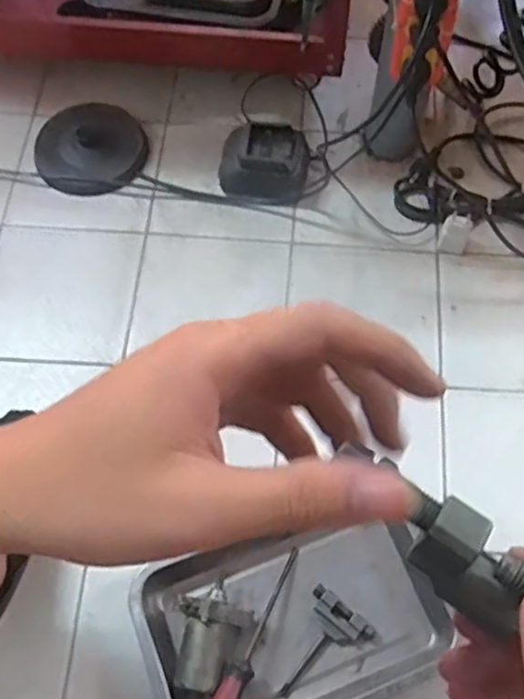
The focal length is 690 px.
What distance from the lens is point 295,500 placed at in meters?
0.199

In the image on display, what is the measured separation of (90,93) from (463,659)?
0.975 metres

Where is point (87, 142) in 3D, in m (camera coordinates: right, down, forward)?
(-0.243, -0.289, 0.982)

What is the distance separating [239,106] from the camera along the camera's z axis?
101.0 cm

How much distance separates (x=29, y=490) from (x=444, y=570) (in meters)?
0.132

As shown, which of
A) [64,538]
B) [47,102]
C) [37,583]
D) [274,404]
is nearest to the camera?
[64,538]

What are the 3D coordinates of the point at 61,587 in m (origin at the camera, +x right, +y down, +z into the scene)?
(-0.215, 0.255, 0.749)

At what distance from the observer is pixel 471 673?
23.6 centimetres

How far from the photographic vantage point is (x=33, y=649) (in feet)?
2.424

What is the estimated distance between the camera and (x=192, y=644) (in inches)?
27.22

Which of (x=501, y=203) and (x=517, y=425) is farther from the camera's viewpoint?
(x=501, y=203)

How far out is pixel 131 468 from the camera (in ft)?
0.670

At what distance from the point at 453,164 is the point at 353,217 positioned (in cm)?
16.6

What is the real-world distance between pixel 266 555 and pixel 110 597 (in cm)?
17.5

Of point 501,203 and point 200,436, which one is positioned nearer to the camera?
point 200,436

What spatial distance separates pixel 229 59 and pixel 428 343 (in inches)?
19.97

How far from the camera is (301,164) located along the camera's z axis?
93.0 cm

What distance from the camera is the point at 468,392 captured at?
2.724ft

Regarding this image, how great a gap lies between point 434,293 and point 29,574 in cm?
58.3

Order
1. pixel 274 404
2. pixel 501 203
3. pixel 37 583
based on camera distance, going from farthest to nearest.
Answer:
pixel 501 203
pixel 37 583
pixel 274 404

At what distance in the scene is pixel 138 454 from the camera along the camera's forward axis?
205 mm

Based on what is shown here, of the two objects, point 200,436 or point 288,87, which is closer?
point 200,436

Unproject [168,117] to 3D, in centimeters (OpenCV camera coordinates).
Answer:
(-13.4, -33.6, 101.6)
